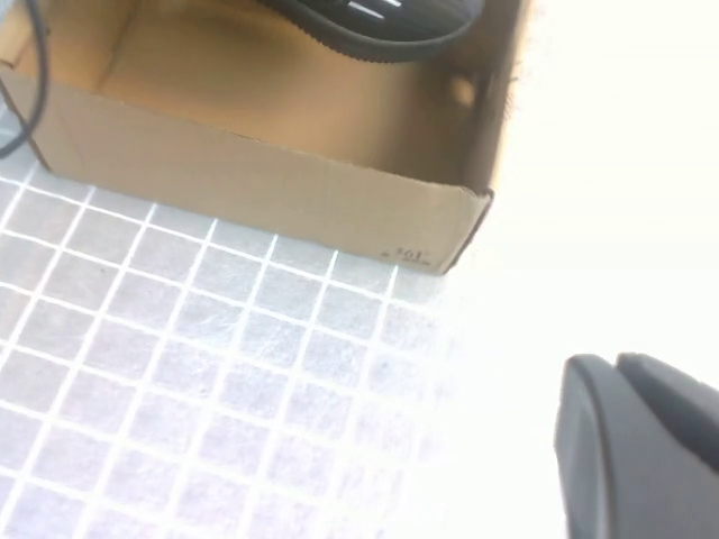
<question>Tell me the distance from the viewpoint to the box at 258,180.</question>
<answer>Estimated at 0.455 metres.</answer>
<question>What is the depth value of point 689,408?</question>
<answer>0.093 metres, roughly.</answer>
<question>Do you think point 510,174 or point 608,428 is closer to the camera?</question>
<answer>Point 608,428.</answer>
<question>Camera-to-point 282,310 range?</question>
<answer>About 0.502 metres.</answer>
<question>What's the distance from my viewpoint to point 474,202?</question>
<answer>Its depth is about 0.418 metres.</answer>
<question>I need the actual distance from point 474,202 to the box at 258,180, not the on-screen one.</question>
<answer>Around 0.144 metres.</answer>
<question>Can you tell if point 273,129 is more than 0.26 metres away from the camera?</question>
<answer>yes</answer>
